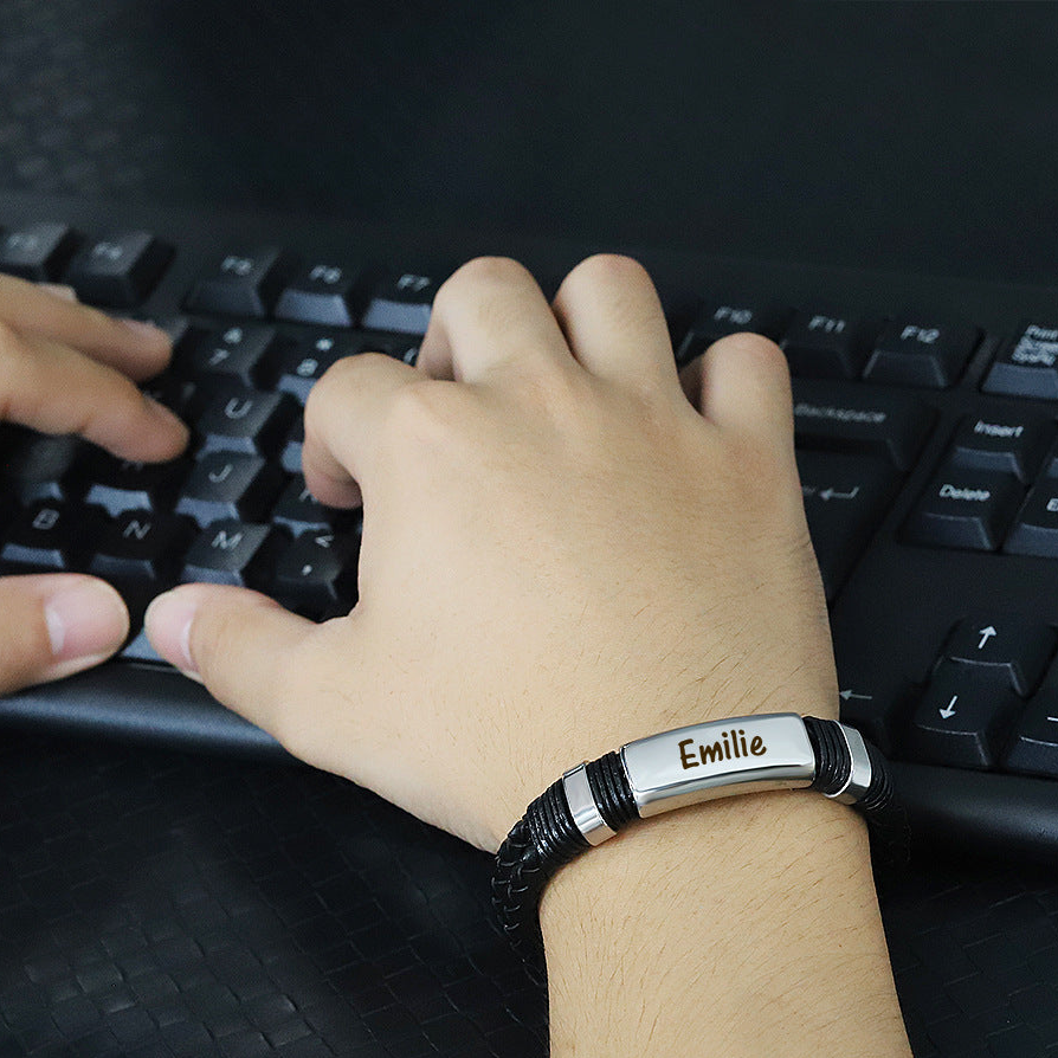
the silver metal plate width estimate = 1.3 cm
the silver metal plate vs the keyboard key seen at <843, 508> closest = the silver metal plate
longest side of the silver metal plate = 3.2 cm
